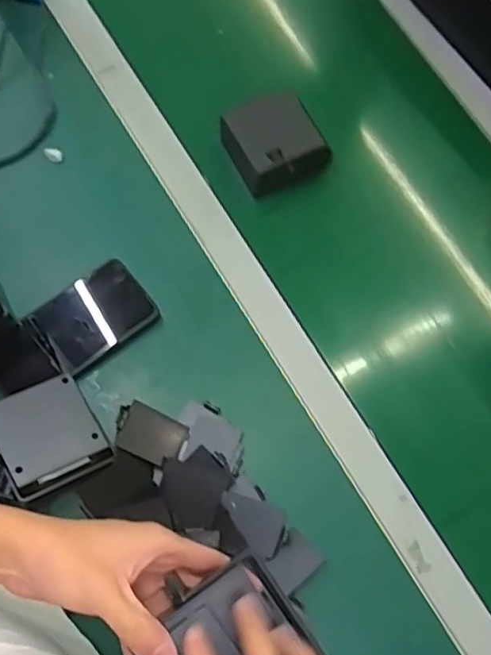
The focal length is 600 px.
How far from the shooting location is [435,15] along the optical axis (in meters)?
0.776

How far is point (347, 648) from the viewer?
524 millimetres

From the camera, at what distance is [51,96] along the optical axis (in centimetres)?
72.1

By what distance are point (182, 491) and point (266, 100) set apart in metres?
0.417

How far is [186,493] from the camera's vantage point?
20.67 inches

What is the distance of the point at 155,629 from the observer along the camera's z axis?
0.314 metres

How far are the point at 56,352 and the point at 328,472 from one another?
0.298 meters

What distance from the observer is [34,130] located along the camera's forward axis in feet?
2.309

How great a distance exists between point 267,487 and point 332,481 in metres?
0.069

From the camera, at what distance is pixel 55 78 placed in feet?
2.424

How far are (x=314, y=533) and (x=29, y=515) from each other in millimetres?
332

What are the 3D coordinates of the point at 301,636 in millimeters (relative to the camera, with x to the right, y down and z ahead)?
(31, 176, 314)

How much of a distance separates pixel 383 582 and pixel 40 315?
0.426 m

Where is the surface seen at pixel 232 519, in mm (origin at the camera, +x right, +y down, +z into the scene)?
(-12, 174, 514)

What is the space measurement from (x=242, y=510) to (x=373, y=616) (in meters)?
0.167

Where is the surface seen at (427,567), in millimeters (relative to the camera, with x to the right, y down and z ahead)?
(165, 221, 517)

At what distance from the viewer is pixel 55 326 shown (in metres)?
0.598

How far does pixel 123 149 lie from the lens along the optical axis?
28.23 inches
